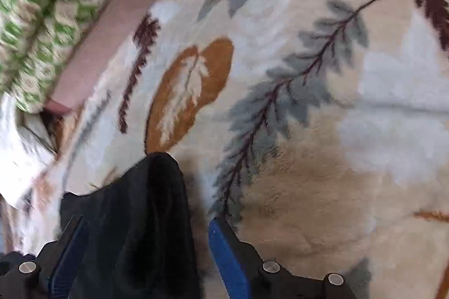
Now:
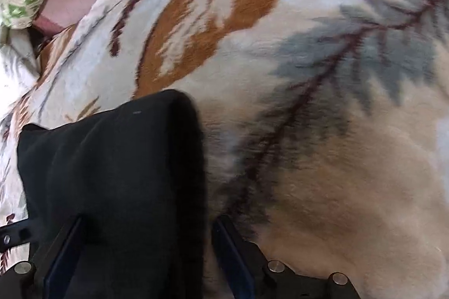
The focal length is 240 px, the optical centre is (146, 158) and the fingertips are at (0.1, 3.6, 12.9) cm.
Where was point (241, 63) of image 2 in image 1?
[210, 127]
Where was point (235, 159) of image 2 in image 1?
[216, 188]
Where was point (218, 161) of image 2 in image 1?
[207, 192]
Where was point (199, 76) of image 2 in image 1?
[185, 141]
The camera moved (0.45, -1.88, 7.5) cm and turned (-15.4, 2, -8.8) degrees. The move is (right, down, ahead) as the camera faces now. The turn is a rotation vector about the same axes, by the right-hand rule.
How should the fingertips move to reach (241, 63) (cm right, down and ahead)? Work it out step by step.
Match in image 1: (210, 127)
Lens distortion: too large to triangulate
Estimated depth ≈ 12.3 cm
Right of the camera ≈ 5.5 cm
Down from the camera ≈ -5.4 cm
From the fingertips = (right, down, depth) - fingertips = (5.5, -5.4, 12.3) - (0.1, 3.6, 12.9) = (5.4, -9.0, -0.6) cm
Between the fingers? no
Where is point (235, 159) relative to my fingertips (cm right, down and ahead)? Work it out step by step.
Match in image 1: (216, 188)
Lens distortion: small
Without the rotation = (216, 188) rotated by (15.4, -2, 8.8) degrees = (206, 133)
Parallax in x = 206 - 235 = -29 px
Pixels from centre = 206 - 146 = 60 px
Depth = (focal length * move right - pixels from centre * move ahead) / parallax = (240 * 0.45 - 60 * 7.5) / (-29) = (108 - 450) / (-29) = -342 / (-29) = 11.8 cm
Right of the camera ≈ 4.6 cm
Down from the camera ≈ 0.1 cm
From the fingertips = (right, down, depth) - fingertips = (4.6, 0.1, 11.8) - (0.1, 3.6, 12.9) = (4.5, -3.5, -1.1) cm
Between the fingers? no
